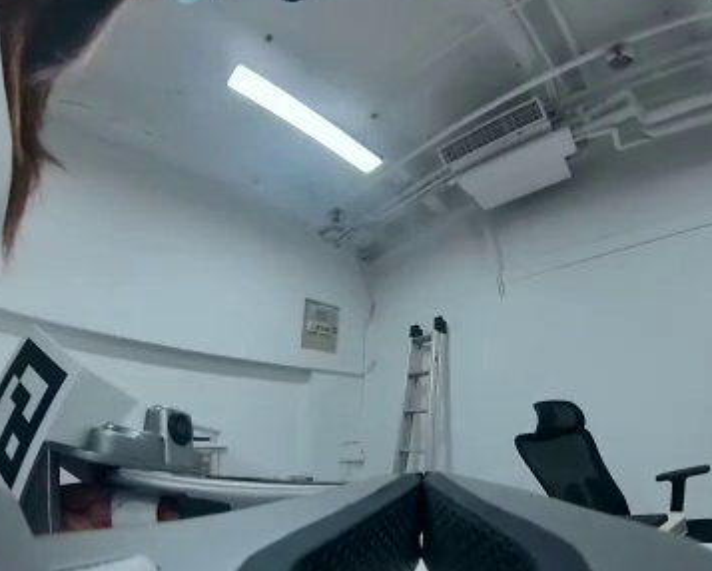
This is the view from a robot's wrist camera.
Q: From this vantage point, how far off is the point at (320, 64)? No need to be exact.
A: 2.1 m.
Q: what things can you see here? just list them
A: ladder, office chair, ceiling light, air conditioner, black and white marker
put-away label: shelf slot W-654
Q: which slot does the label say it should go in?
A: slot W-654
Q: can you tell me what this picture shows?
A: a tilted, low view of a white-walled room with a ladder leaning in the corner, a black office chair on the right, a lit ceiling light, and dark gripper jaws at the bottom.
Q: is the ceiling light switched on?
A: yes, it's on
